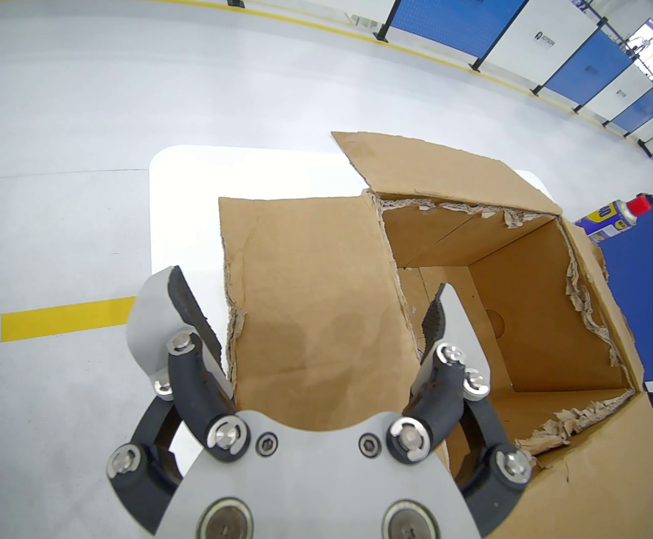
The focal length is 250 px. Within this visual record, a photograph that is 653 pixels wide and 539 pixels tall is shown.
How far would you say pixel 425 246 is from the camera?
32.3cm

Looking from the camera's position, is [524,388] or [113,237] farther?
[113,237]

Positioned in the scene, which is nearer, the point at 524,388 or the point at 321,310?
the point at 321,310

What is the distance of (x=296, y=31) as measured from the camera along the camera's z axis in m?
1.920

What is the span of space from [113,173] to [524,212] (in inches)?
55.00

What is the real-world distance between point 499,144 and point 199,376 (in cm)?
297.6

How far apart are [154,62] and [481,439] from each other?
2.080 m

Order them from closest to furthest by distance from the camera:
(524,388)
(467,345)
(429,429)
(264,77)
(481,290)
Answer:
1. (429,429)
2. (467,345)
3. (524,388)
4. (481,290)
5. (264,77)

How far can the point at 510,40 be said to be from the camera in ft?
8.288

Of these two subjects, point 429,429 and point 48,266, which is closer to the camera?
point 429,429

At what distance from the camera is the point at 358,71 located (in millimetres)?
1931

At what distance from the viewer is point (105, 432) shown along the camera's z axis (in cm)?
67.7

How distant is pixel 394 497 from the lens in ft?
0.170

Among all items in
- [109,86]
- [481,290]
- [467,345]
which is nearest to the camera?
[467,345]

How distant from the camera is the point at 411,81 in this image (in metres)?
2.128

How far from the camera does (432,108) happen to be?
2042 millimetres

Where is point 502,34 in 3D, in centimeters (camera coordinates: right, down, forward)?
(210.2, -270.3, 246.1)

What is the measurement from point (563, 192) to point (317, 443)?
3323 millimetres

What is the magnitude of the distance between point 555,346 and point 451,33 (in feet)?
11.738

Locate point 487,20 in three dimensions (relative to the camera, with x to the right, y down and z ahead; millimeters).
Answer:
(1827, -2705, 2316)

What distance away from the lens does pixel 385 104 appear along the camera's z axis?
1848mm

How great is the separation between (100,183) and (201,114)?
2.095ft

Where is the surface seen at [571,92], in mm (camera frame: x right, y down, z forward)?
(3846, -2740, 3228)
